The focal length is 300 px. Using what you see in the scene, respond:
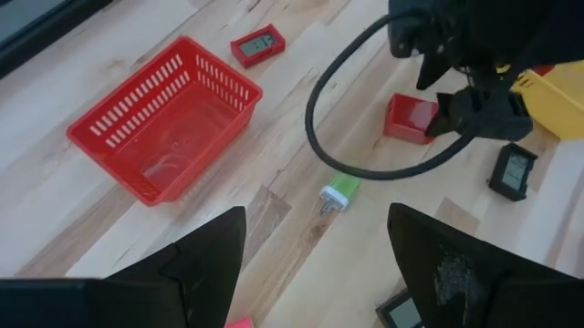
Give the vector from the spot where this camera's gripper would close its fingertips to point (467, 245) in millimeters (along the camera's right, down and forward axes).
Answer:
(32, 0, -38)

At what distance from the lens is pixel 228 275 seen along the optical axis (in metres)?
0.085

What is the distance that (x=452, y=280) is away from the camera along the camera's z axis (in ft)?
0.233

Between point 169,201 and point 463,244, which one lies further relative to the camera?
point 169,201

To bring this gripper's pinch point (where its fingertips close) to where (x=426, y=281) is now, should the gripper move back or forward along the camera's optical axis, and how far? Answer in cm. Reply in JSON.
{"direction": "back", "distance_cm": 2.7}

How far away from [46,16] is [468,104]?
481 millimetres

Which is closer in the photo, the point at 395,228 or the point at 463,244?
the point at 463,244

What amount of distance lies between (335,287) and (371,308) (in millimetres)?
41

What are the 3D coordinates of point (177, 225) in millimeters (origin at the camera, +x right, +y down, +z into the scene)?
(-120, 60, 302)

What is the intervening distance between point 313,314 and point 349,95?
256mm

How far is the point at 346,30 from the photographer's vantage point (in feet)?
1.349

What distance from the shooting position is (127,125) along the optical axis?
12.28 inches

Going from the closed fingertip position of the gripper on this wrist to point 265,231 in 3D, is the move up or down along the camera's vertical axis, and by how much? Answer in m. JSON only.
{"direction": "down", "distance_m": 0.049}

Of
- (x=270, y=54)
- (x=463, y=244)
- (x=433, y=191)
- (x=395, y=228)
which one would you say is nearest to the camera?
(x=463, y=244)

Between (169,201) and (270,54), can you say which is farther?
(270,54)

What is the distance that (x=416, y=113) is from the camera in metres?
0.341

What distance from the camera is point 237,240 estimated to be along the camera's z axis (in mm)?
92

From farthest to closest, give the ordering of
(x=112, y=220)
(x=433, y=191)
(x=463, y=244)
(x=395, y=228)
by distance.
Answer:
(x=433, y=191)
(x=112, y=220)
(x=395, y=228)
(x=463, y=244)

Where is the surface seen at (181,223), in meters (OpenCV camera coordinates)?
(-0.116, 0.059, 0.303)

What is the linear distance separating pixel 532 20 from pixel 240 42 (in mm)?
303

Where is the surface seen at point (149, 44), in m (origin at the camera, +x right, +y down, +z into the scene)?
(-0.186, -0.158, 0.376)

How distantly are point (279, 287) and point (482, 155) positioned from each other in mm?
287

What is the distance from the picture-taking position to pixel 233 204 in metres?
0.314

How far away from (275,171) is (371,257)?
0.137 meters

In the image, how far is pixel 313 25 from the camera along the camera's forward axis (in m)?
0.409

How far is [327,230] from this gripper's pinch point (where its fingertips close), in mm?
210

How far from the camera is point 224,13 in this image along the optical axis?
405mm
